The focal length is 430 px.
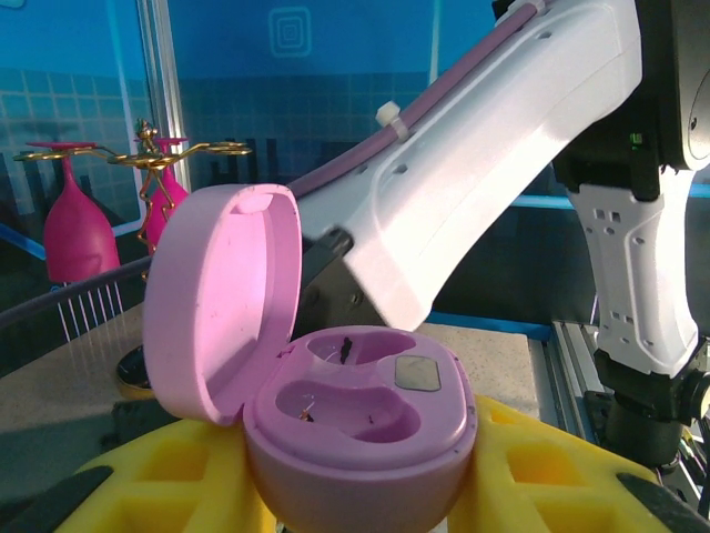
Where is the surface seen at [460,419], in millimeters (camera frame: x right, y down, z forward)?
(17, 25, 71)

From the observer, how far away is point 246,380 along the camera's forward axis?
0.274 ft

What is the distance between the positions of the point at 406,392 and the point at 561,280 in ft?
2.367

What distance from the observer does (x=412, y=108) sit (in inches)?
7.07

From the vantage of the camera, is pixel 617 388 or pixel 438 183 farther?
pixel 617 388

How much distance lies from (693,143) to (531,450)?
0.238m

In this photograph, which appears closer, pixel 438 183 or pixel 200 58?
pixel 438 183

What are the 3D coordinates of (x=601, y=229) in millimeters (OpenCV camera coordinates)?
(173, -26, 300)

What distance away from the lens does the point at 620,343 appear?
37.5 centimetres

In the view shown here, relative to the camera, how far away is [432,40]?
0.667m

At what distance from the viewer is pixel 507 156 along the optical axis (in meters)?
0.179

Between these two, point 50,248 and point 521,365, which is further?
point 521,365

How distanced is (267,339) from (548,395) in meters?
0.569

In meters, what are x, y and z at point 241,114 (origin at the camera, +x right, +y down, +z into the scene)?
(-0.210, -0.279, 0.796)

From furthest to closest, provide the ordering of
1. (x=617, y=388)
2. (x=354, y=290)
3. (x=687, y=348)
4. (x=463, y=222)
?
(x=617, y=388), (x=687, y=348), (x=463, y=222), (x=354, y=290)

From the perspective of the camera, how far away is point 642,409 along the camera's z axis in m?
0.406

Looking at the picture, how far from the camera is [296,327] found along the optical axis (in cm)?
13.4

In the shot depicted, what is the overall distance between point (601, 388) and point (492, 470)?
59.6 centimetres

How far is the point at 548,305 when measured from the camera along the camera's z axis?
736mm

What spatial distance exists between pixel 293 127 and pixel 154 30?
0.297 metres

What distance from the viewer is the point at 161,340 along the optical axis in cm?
5.7

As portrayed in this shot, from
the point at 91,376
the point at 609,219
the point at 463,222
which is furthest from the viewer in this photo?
the point at 91,376

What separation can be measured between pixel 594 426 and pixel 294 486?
1.739ft
